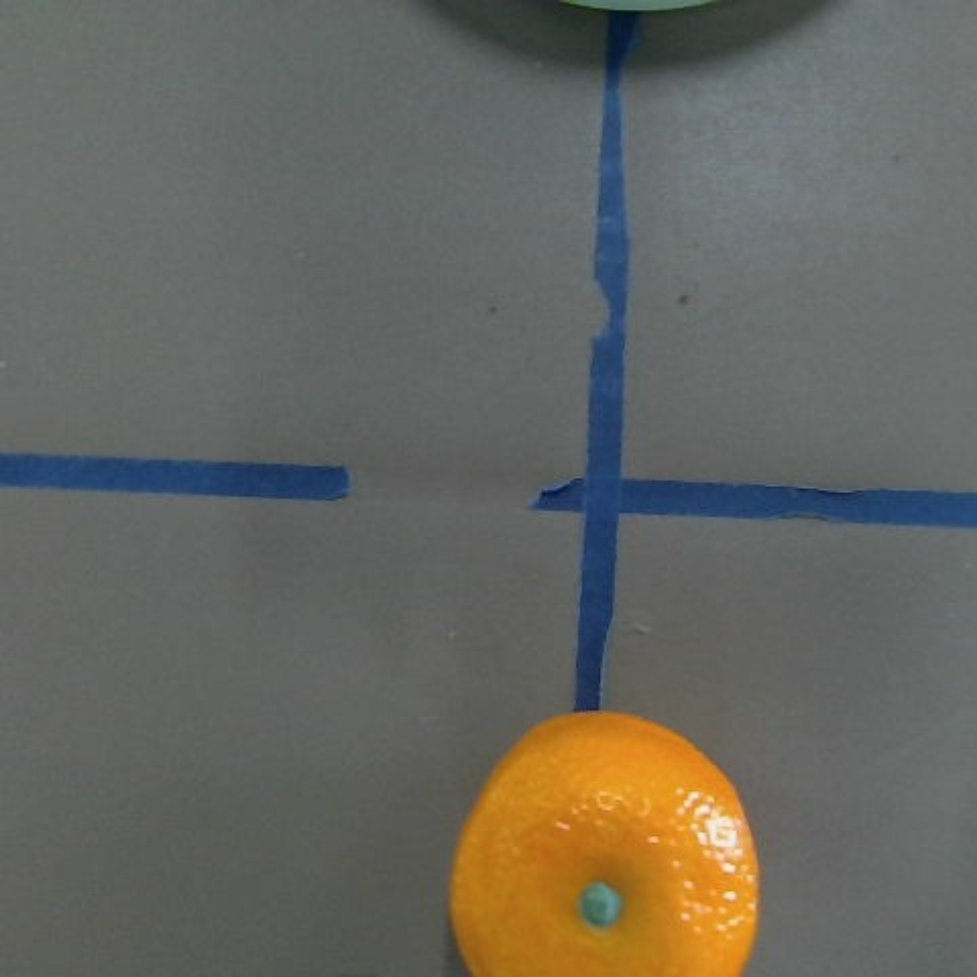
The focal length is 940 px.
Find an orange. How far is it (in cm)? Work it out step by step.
Location: (607, 864)
Opposite edges: (458, 844), (752, 844)
Size in pixels = 752 - 458 = 294 px
True size ≈ 6.7 cm
Depth = focal length × true size / size in pixels = 940 × 6.7 / 294 = 21.4 cm
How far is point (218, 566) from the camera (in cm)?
26.9
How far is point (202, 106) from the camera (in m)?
0.28
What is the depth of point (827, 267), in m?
0.27
